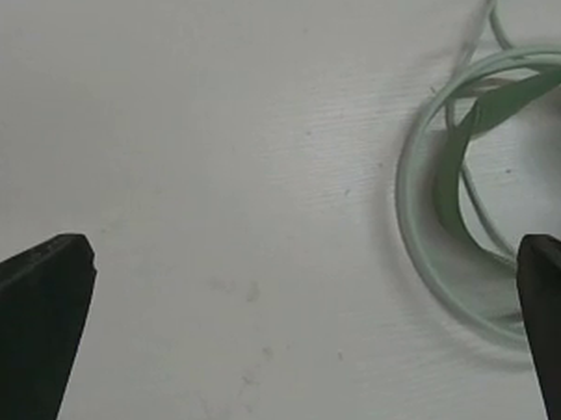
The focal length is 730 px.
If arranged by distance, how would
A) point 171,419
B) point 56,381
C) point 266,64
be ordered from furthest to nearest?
point 266,64 → point 171,419 → point 56,381

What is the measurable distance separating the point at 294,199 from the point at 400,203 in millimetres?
67

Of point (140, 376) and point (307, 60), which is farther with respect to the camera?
point (307, 60)

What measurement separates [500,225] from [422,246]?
5.5 centimetres

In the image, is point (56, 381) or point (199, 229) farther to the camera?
point (199, 229)

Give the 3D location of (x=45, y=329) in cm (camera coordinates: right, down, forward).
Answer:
(-4.0, 2.1, 13.1)

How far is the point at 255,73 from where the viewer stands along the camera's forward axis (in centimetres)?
46.0

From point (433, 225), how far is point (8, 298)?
366 millimetres

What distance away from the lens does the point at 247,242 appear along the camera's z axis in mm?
443

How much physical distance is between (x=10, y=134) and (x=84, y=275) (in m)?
0.319

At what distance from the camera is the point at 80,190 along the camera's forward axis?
43.8 cm

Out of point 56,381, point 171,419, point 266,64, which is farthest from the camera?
point 266,64

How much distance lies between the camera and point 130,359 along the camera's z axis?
426mm

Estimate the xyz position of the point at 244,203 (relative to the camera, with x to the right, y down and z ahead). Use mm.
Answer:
(-21, -4, 446)

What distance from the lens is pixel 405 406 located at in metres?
0.437

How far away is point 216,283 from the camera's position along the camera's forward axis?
1.436ft

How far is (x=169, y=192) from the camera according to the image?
44.3cm

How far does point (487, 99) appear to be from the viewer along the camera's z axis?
1.440ft

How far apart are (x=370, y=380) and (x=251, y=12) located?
24.2 centimetres

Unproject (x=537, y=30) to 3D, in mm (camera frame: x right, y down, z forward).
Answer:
(179, -124, 485)

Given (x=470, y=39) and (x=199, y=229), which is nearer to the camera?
(x=199, y=229)

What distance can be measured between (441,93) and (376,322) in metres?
0.148

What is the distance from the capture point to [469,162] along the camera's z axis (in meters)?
0.465
